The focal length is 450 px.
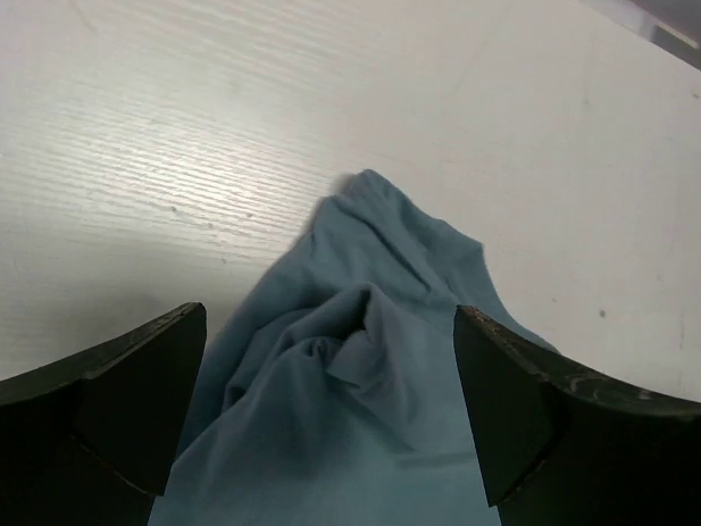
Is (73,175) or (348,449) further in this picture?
(348,449)

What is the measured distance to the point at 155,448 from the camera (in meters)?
0.111

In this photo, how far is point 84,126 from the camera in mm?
198

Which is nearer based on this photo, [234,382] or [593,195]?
[234,382]

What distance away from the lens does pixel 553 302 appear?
0.328 meters

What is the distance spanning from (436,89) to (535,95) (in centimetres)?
8.2

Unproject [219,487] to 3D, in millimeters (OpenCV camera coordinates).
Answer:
(-67, 116, 227)

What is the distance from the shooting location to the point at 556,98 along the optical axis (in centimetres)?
31.3

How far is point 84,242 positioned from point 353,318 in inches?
5.42

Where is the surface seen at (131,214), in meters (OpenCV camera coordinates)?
(-0.104, -0.023, 0.209)

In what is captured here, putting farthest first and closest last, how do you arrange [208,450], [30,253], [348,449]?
[348,449] > [208,450] > [30,253]

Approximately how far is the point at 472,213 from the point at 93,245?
0.714 ft

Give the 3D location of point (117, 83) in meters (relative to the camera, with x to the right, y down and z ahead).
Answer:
(-0.107, -0.083, 0.202)

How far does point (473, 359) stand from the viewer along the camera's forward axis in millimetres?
127

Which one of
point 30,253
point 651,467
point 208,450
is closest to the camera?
point 651,467

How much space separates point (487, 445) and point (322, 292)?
0.145 m

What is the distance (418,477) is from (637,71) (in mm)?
343

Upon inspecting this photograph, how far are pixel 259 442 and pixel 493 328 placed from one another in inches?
6.39

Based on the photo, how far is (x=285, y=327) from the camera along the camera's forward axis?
24.0cm

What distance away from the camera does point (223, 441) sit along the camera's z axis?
225 mm

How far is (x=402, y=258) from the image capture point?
26.2 cm

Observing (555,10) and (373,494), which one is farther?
(555,10)

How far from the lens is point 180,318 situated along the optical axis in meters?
0.127
